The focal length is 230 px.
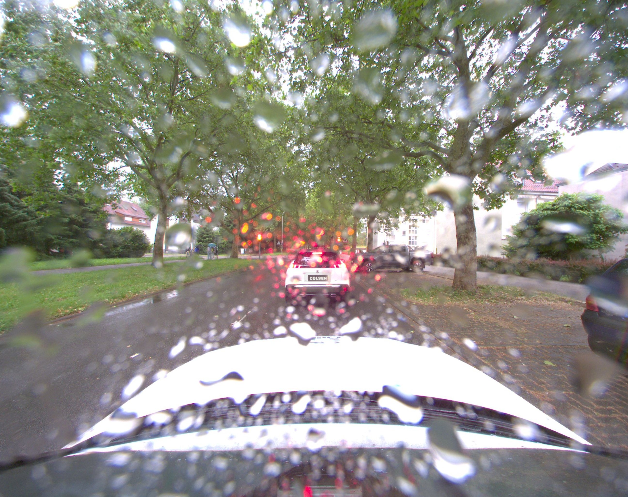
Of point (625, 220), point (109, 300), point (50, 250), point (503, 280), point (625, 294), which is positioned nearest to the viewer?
point (625, 294)

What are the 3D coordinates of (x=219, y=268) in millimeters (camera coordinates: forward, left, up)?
(15799, 6640, -1380)

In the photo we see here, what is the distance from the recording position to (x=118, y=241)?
27960mm

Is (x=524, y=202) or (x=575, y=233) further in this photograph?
(x=524, y=202)

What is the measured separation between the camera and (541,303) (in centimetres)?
607

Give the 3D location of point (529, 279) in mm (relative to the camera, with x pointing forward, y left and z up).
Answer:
(11061, -9911, -1489)

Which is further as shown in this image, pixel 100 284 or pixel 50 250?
pixel 50 250

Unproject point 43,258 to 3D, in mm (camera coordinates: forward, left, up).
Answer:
(20647, 24178, -993)

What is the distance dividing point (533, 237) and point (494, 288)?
943cm

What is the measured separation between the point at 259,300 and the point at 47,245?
2727 cm

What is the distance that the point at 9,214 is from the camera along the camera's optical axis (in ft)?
60.8

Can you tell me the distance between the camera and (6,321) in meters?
4.46

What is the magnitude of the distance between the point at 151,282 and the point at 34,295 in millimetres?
3113

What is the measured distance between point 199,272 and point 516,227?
19222mm

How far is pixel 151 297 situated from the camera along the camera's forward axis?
313 inches

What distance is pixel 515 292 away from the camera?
6926 mm

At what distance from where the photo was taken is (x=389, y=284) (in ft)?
32.3

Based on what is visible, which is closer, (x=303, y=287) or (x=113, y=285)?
(x=303, y=287)

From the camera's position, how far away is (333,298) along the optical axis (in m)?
6.04

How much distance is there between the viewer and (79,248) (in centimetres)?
2383

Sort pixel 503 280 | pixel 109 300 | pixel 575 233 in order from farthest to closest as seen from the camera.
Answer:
pixel 575 233 > pixel 503 280 > pixel 109 300

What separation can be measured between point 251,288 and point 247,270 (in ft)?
26.9

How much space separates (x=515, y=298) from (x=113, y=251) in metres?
36.2
